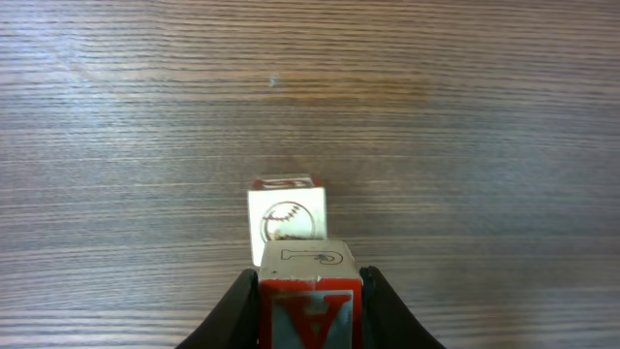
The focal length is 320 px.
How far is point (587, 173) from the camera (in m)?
0.192
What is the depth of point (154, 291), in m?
0.180
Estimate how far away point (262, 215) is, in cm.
11.8
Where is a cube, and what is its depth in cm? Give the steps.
Position in the image: (285, 195)
Edge pixels: (249, 221), (325, 216)
Size in the image = √((325 − 249)² + (221 − 216)²) = 76 px
True size ≈ 2.9 cm
Distance = focal length × true size / size in the image = 320 × 2.9 / 76 = 12.2 cm
